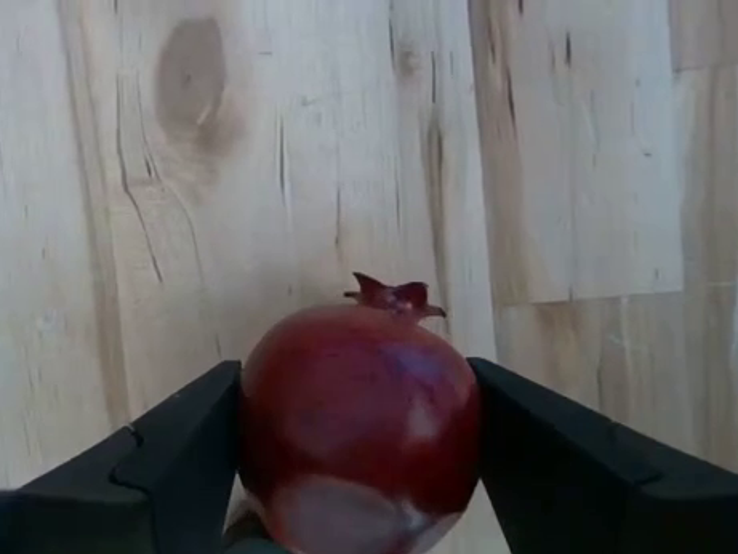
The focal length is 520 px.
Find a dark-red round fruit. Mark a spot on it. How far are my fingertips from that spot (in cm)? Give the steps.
Where the fingertips would meet: pixel (361, 377), depth: about 10.9 cm
Dark-red round fruit: pixel (360, 425), depth: about 7.8 cm
Forward = object depth - fingertip depth = 7.8 - 10.9 = -3.1 cm
Right of the fingertips: about -0.3 cm
Down from the fingertips: about 0.2 cm
Distance = sqrt(forward^2 + right^2 + down^2) = sqrt((-3.1)^2 + (-0.3)^2 + 0.2^2) = 3.1 cm
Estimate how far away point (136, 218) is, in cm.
12.4
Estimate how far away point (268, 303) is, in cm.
12.3
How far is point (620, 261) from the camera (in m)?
0.118
